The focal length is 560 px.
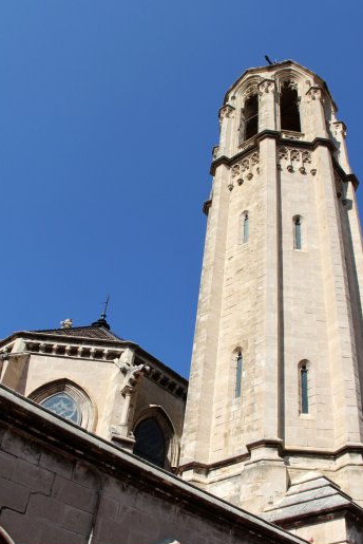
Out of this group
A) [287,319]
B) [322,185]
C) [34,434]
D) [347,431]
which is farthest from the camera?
[322,185]

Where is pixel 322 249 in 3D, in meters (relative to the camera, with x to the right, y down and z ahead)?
(4.70, -0.74, 18.88)

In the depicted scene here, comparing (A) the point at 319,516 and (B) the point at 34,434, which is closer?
(B) the point at 34,434

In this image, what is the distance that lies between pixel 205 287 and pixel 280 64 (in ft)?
43.5

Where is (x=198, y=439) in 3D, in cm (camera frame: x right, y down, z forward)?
(47, 457, 1529)

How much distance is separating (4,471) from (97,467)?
4.21 ft

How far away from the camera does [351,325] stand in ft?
54.9

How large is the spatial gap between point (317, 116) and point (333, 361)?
39.6 feet

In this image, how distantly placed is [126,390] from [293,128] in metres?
15.8

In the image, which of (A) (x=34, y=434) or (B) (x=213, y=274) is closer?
(A) (x=34, y=434)

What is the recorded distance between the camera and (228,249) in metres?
20.2

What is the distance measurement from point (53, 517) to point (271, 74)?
24.0 metres

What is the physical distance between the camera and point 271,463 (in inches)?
525

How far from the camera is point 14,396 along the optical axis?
22.0 feet

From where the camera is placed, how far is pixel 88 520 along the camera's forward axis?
665 centimetres

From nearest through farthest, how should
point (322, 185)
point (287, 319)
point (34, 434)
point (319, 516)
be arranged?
point (34, 434) → point (319, 516) → point (287, 319) → point (322, 185)

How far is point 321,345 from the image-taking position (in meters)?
16.4

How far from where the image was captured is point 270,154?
2120 centimetres

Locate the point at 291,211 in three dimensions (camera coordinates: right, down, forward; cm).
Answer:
(387, -211, 1988)

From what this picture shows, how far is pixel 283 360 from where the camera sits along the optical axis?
628 inches

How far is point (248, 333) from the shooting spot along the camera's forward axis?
16.9 m

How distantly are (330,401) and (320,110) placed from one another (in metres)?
13.7

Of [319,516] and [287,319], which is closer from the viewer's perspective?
[319,516]
